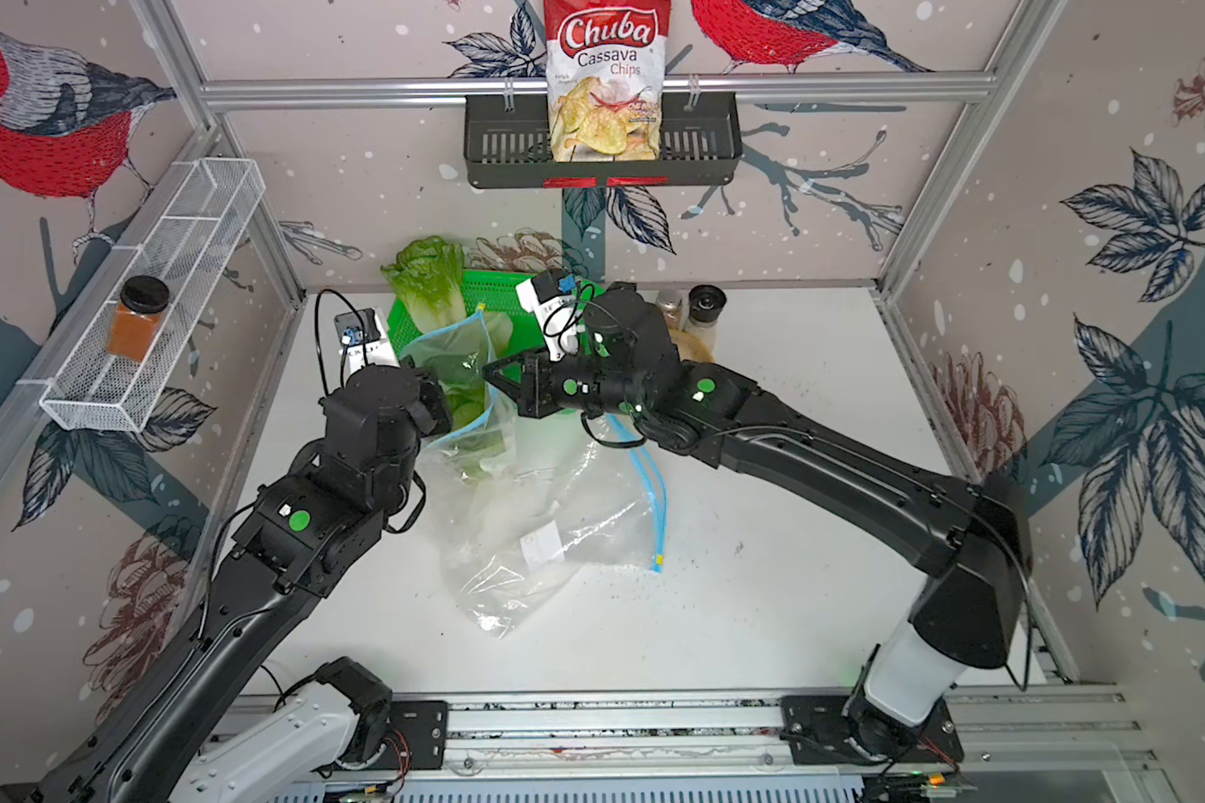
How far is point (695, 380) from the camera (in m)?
0.565
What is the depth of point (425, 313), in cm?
107.0
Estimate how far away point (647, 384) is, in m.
0.552
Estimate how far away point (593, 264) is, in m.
1.254
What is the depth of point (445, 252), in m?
1.047
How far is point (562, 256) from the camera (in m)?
1.241
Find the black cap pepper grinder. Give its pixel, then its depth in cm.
(708, 301), 105.4 cm
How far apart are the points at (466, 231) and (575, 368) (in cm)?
65.3
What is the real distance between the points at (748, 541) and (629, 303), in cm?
52.5
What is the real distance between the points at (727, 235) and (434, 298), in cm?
58.1
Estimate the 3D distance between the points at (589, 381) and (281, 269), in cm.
84.3
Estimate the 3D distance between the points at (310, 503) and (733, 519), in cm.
65.2
